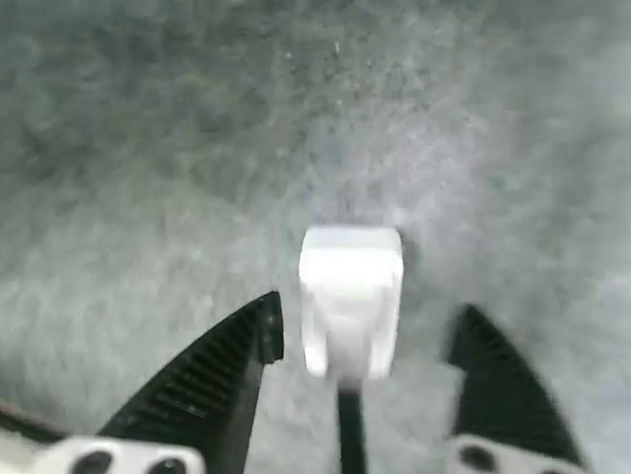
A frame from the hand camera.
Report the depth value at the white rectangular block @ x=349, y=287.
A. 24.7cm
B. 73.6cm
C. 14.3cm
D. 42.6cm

C. 14.3cm

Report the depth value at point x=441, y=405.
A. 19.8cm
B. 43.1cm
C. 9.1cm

A. 19.8cm

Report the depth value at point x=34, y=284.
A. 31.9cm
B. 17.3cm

B. 17.3cm

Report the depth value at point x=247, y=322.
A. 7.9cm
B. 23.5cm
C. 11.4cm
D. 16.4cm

C. 11.4cm

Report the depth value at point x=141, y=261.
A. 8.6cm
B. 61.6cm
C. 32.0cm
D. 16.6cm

D. 16.6cm

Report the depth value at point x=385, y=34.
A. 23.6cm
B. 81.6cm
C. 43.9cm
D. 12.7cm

D. 12.7cm

